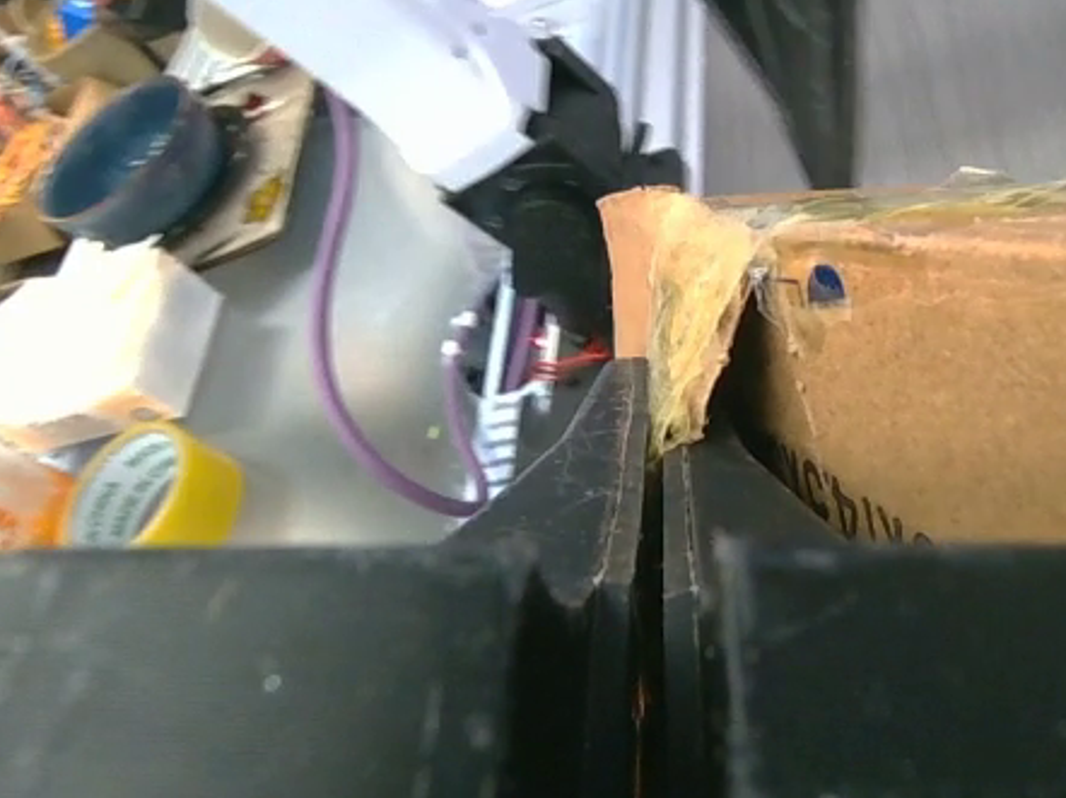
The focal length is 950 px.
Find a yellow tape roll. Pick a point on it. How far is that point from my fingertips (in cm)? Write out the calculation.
Where the fingertips would meet: at (656, 392), depth ~ 14.9 cm
Yellow tape roll: at (153, 485), depth ~ 54.9 cm
Ahead = object depth - fingertip depth = 54.9 - 14.9 = 40.0 cm
Right of the fingertips ~ -30.2 cm
Down from the fingertips ~ 10.3 cm
Total distance = sqrt(ahead**2 + right**2 + down**2) = sqrt(40.0**2 + (-30.2)**2 + 10.3**2) = 51.2 cm
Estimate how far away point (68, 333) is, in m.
0.607
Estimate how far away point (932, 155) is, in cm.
48.6
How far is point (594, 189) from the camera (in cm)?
40.4
